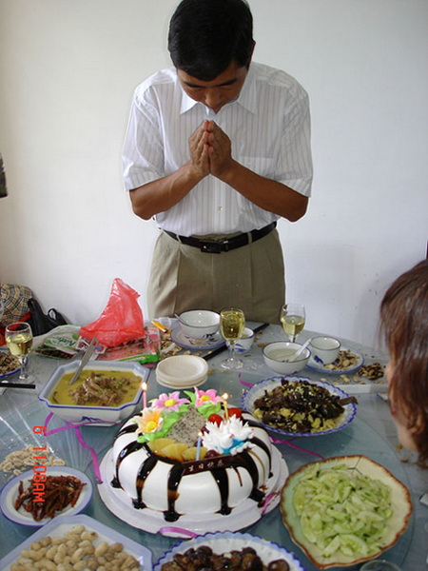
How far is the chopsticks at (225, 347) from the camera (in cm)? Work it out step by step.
Edge pixels: (204, 359), (269, 324)
Real size across the line of sight ≈ 26.2 cm
Size in the image = √((269 - 204)² + (359 - 324)²) = 74 px
Focal length ≈ 510 px
Distance from the camera = focal length · real size / size in the image = 510 · 26.2 / 74 = 180.6 cm
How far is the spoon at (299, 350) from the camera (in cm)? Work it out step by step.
Edge pixels: (289, 362), (312, 340)
Real size across the line of sight ≈ 10.8 cm
Size in the image = √((312 - 289)² + (362 - 340)²) = 32 px
Distance from the camera = focal length · real size / size in the image = 510 · 10.8 / 32 = 172.1 cm
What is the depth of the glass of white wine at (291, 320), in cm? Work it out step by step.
Edge pixels: (293, 304), (293, 342)
Real size across the line of sight ≈ 13.7 cm
Size in the image = 342 - 304 = 38 px
Distance from the camera = focal length · real size / size in the image = 510 · 13.7 / 38 = 183.9 cm
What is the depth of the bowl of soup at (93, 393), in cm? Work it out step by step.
Edge pixels: (38, 394), (141, 398)
Real size across the line of sight ≈ 29.9 cm
Size in the image = √((141 - 38)² + (398 - 394)²) = 103 px
Distance from the camera = focal length · real size / size in the image = 510 · 29.9 / 103 = 148.0 cm
